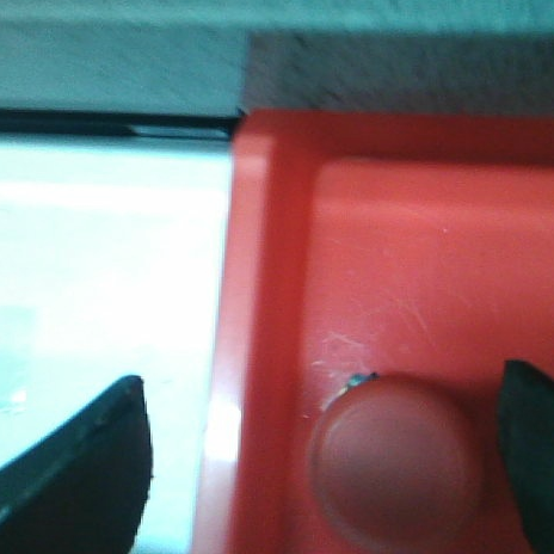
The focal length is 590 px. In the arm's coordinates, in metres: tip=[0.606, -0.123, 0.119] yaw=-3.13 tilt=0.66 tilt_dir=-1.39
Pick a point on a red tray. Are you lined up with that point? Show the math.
Red tray: pixel (432, 248)
Where the gripper would land if lowered straight down: (343, 417)
Error right in the image ≈ 0.027 m
Error up in the image ≈ 0.061 m
Image right, in the arm's axes = (cos(yaw), sin(yaw)) = (cos(-3.13), sin(-3.13)) = (-1.000, -0.012)
Image up, in the arm's axes = (-sin(yaw), cos(yaw)) = (0.012, -1.000)
Move = error right × image right + error up × image up = 0.027 × (-1.000, -0.012) + 0.061 × (0.012, -1.000) = (-0.026, -0.061) m
New position = tip + move = (0.606, -0.123) + (-0.026, -0.061) = (0.580, -0.184) m
Distance to move = √((-0.026)² + (-0.061)²) = 0.066 m
Lined up (within 0.02 m)? 0.066 ≥ 0.02, so no
